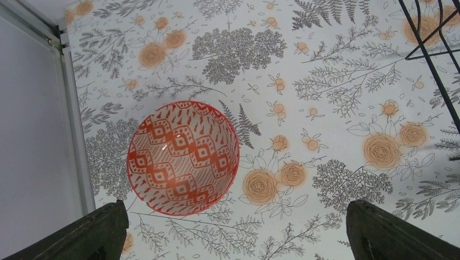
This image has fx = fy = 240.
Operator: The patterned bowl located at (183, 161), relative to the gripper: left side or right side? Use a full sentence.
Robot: To reach the patterned bowl located at (183, 161), the hand has to go left.
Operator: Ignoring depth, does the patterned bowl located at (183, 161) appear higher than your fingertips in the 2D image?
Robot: Yes.
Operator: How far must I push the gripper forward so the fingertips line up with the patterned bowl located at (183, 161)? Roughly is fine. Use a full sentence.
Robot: Depth-wise, along the approach, the patterned bowl located at (183, 161) lies in front of the fingers by 0.17 metres.
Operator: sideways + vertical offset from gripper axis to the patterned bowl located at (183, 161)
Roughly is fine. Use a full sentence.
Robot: The sideways and vertical offset from the gripper's axis to the patterned bowl located at (183, 161) is 0.06 metres left and 0.08 metres down.
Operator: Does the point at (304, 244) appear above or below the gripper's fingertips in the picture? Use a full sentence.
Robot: The point at (304, 244) appears below the gripper's fingertips in the picture.
